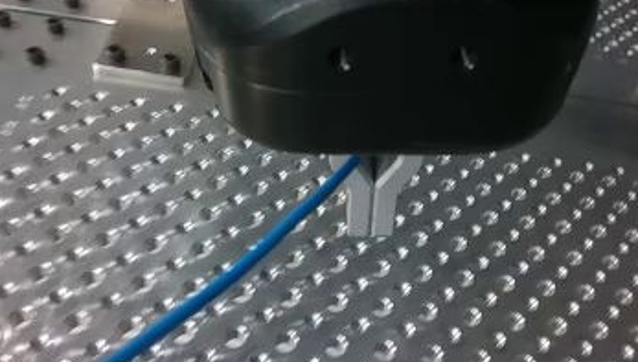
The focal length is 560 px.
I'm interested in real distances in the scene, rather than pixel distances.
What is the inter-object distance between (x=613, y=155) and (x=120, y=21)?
311 millimetres

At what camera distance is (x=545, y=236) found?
284 mm

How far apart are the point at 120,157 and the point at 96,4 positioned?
137 millimetres

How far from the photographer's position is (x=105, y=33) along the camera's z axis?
0.34m

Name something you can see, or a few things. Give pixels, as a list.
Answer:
- blue cable [214,289]

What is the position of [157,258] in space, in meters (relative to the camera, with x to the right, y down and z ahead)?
(-0.069, 0.033, 0.238)

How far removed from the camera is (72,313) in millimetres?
215

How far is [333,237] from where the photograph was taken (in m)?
0.26

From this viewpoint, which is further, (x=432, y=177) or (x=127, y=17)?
(x=127, y=17)

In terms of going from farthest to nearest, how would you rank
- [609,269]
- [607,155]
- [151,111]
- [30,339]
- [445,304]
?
[607,155] → [151,111] → [609,269] → [445,304] → [30,339]

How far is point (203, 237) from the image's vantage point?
0.817 feet

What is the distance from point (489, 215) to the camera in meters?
0.29

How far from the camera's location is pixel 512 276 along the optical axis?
26.2 cm

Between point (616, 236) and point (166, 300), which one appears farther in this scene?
point (616, 236)

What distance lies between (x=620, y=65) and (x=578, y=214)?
0.18 meters

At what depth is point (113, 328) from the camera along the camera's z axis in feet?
0.70

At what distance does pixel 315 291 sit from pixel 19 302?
115 millimetres

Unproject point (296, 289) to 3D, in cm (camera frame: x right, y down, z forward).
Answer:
(-0.9, 4.7, 23.8)
